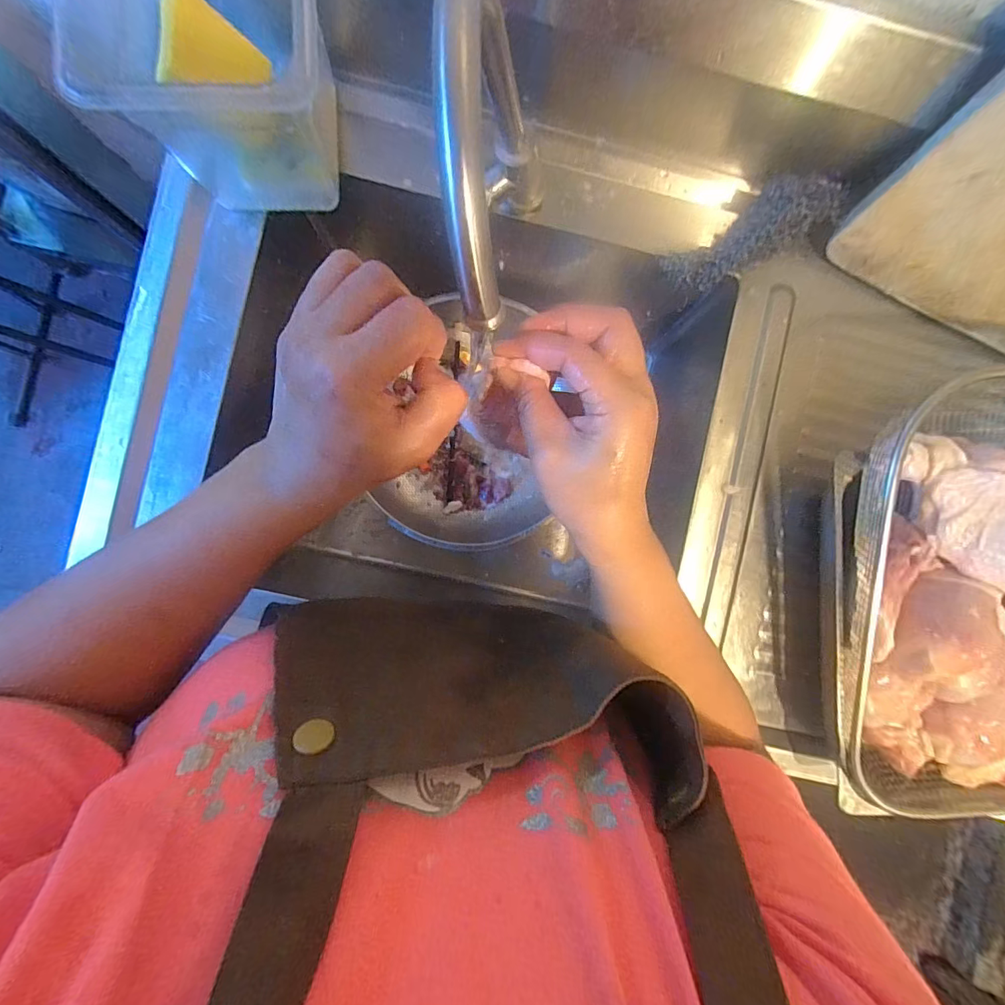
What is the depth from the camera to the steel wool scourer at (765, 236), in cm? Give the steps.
Edge pixels: (665, 277), (842, 181)
True size across the view ≈ 18.9 cm
Size in pixels = sqrt((842 - 665)^2 + (277 - 181)^2) = 201 px
Focal length ≈ 450 px
Distance = focal length * true size / size in pixels = 450 * 18.9 / 201 = 42.3 cm
